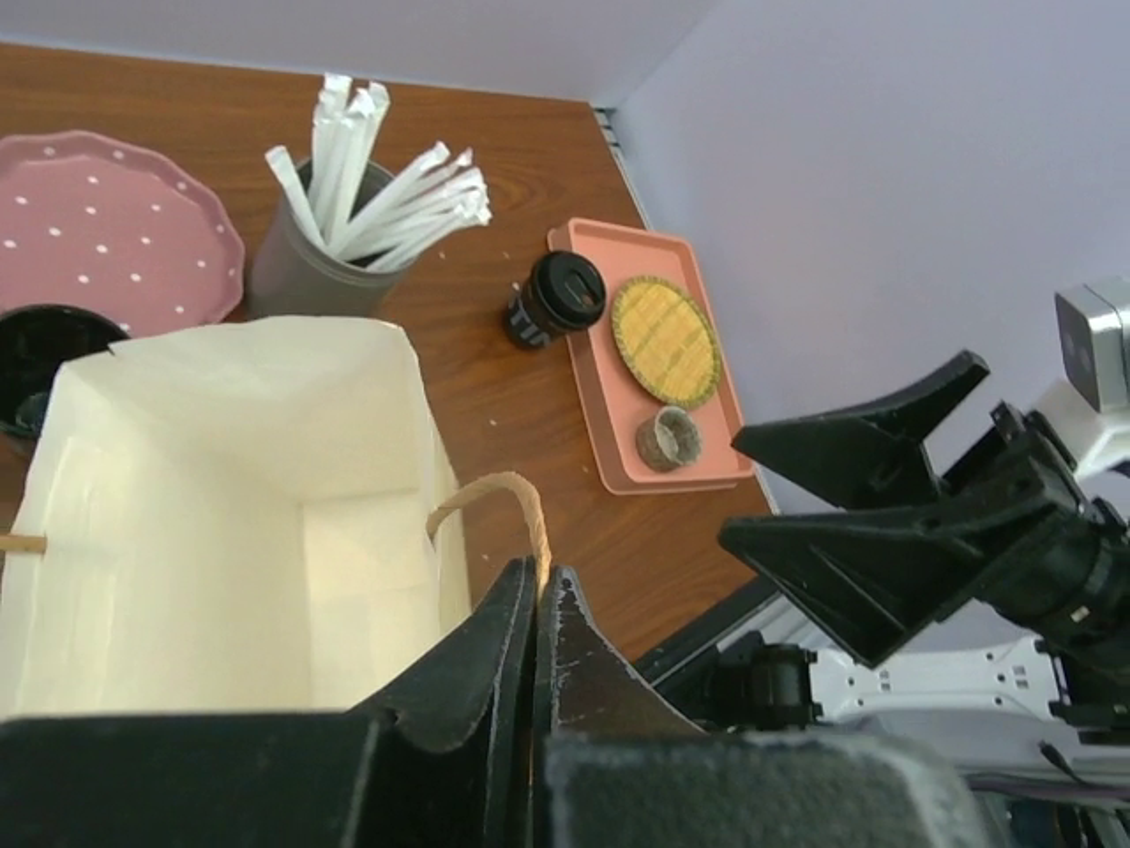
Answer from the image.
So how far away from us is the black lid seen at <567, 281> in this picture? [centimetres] roughly 70.1 centimetres
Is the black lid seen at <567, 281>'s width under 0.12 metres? yep
